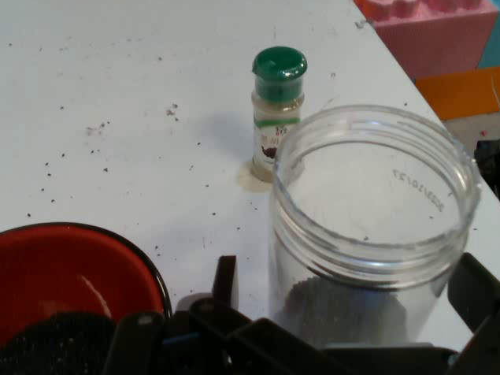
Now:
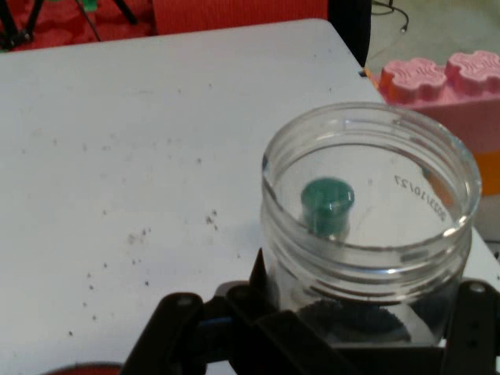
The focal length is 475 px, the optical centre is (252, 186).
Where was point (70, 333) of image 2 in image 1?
[28, 215]
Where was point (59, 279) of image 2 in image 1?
[16, 168]
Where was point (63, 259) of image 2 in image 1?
[20, 150]
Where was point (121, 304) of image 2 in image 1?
[80, 189]
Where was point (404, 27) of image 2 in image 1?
out of view
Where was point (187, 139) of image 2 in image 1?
[147, 37]
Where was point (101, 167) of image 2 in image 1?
[58, 65]
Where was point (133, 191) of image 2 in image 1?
[91, 87]
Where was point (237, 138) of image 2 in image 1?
[199, 36]
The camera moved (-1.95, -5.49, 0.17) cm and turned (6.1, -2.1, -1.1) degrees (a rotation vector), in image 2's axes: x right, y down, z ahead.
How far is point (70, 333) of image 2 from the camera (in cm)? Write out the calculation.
In image 1: (28, 215)
Lens distortion: small
With the camera's turn undone = (28, 215) rotated by (-6.1, 2.1, 1.1) degrees = (45, 261)
Disparity in y = 261 − 333 = -72 px
Pixels from centre = 261 − 186 = 75 px
Depth = (focal length × move down − pixels from centre × move ahead) / disparity = (475 × (-5.49) − 75 × 0.17) / (-72) = (-2607.75 − 12.75) / (-72) = -2620.5 / (-72) = 36.4 cm
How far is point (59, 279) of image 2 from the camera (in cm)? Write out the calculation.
In image 1: (16, 168)
Lens distortion: small
With the camera's turn undone = (16, 168) rotated by (-6.1, 2.1, 1.1) degrees = (37, 214)
Disparity in y = 214 − 279 = -65 px
Pixels from centre = 214 − 186 = 28 px
Depth = (focal length × move down − pixels from centre × move ahead) / disparity = (475 × (-5.49) − 28 × 0.17) / (-65) = (-2607.75 − 4.76) / (-65) = -2612.51 / (-65) = 40.2 cm
